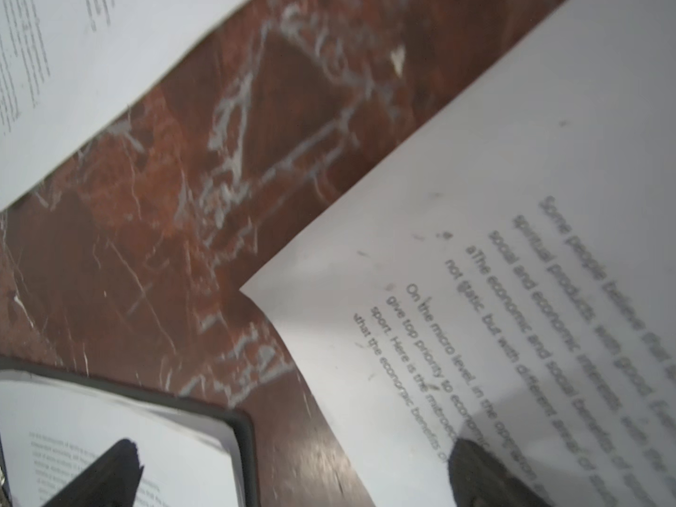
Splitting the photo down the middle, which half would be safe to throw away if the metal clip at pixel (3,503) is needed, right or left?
right
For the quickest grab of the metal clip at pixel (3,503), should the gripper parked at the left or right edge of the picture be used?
left
